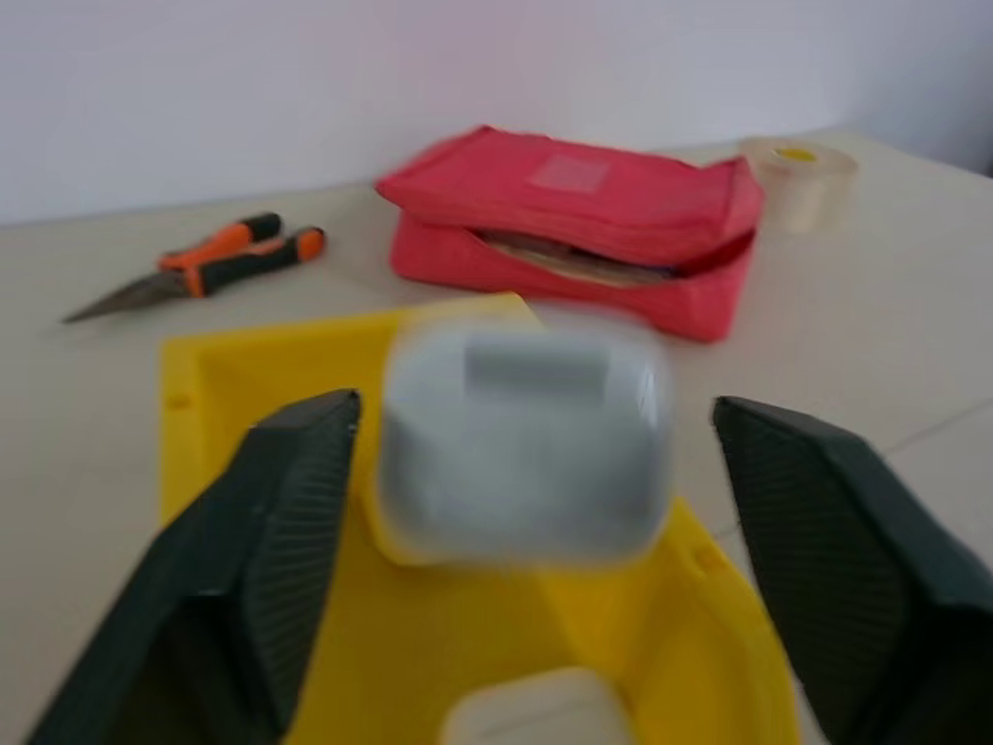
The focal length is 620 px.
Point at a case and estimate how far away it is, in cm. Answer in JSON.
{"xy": [520, 433], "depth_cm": 9.3}
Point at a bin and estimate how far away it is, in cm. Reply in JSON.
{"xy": [202, 402], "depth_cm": 20.2}
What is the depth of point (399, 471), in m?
0.10
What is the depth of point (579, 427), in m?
0.09
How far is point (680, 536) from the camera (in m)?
0.14
